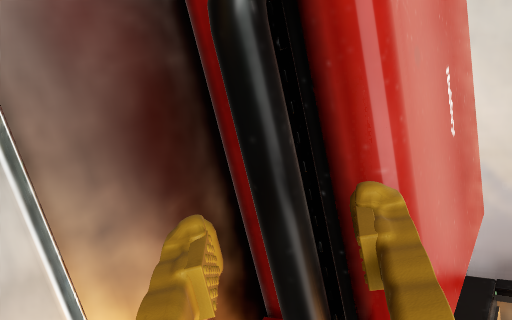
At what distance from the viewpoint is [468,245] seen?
1.135ft

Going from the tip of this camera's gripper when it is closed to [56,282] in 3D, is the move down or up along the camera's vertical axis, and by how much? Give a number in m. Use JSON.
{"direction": "down", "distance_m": 0.026}

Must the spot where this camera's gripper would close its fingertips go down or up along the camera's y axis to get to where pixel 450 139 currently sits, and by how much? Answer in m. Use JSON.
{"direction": "up", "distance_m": 0.041}

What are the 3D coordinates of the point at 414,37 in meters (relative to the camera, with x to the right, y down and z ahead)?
(0.082, -0.063, 0.234)

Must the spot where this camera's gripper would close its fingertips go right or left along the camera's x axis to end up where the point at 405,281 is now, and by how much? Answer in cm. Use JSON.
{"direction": "right", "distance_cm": 2.4}

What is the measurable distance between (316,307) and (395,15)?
0.136m

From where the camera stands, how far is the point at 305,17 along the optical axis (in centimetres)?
21.2

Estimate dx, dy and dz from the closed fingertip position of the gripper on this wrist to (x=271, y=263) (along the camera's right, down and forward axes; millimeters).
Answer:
(-4, 17, 21)

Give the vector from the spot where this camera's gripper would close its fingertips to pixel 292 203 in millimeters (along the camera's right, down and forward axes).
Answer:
(4, -10, 9)

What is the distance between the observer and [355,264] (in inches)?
9.82

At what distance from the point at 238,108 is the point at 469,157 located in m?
0.255

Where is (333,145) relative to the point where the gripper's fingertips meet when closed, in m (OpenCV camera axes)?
(0.028, -0.034, 0.058)

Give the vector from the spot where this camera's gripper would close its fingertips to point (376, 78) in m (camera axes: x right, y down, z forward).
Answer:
(0.044, -0.064, 0.036)

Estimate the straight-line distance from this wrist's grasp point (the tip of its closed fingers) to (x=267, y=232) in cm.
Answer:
1.6

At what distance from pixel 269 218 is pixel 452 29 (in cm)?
21.4

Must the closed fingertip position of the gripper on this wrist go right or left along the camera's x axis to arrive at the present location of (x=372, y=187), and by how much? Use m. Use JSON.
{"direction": "right", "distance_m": 0.030}

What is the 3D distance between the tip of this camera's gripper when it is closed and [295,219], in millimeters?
12

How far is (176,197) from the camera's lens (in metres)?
0.259

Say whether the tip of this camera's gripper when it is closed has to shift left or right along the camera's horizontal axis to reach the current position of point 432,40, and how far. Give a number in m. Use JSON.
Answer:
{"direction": "right", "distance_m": 0.092}

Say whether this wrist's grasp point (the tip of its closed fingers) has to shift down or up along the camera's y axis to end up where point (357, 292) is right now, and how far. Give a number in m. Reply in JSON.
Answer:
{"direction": "down", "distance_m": 0.048}
